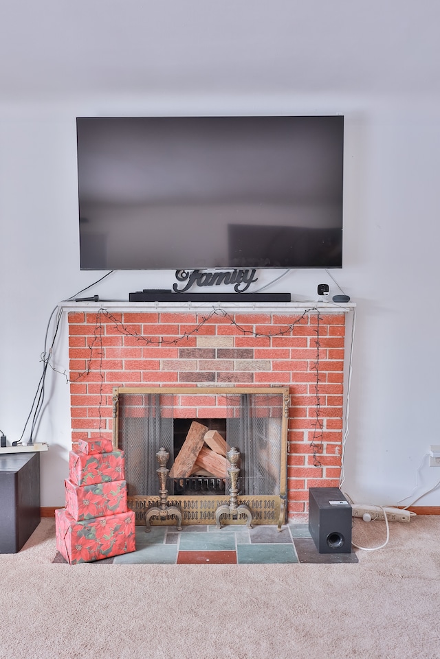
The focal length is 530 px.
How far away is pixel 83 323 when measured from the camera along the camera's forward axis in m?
2.68

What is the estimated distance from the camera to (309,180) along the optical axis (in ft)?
8.51

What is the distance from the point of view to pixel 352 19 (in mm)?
1914

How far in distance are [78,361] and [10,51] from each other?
1406mm

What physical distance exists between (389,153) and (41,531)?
258 cm

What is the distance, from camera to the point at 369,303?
9.02 feet

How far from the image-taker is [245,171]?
2.59 m

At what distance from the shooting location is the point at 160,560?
235 centimetres

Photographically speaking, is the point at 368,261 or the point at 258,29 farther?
the point at 368,261

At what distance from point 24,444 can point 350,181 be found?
2.16m

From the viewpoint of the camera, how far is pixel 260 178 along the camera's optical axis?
259 cm

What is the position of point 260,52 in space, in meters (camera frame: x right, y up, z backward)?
(0.17, 1.13, -2.18)

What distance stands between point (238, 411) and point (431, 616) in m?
1.20

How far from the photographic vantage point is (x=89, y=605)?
2.00 metres

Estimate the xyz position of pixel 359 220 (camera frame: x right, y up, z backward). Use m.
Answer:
(0.71, 0.56, -2.72)

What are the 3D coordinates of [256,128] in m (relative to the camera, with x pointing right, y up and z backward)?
(0.17, 0.97, -2.57)

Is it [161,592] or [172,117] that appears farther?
[172,117]

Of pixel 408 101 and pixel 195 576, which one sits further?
pixel 408 101

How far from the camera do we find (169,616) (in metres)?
1.93

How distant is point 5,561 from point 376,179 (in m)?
2.52

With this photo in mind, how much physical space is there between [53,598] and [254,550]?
890mm
